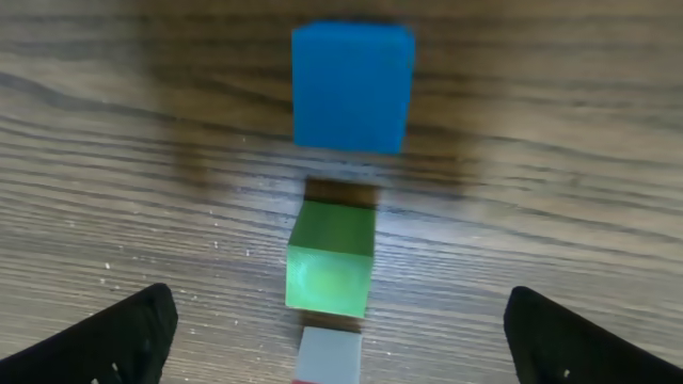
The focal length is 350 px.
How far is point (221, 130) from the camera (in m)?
0.114
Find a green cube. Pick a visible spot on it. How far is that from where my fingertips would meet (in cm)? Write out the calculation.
Where the fingertips would meet: pixel (341, 303), depth: about 9.9 cm
Green cube: pixel (331, 249), depth: about 10.2 cm
Ahead = object depth - fingertip depth = 10.2 - 9.9 = 0.3 cm
Right of the fingertips: about -0.3 cm
Down from the fingertips: about -1.5 cm
Distance = sqrt(ahead^2 + right^2 + down^2) = sqrt(0.3^2 + (-0.3)^2 + (-1.5)^2) = 1.6 cm
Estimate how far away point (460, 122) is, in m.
0.106
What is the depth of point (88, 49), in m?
0.105
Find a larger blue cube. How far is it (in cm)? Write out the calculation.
Position in the image: (352, 57)
Edges: (293, 82), (409, 90)
Size in pixels = sqrt((409 - 293)^2 + (90 - 82)^2) = 116 px
True size: about 2.6 cm
Depth = focal length * true size / size in pixels = 350 * 2.6 / 116 = 7.8 cm
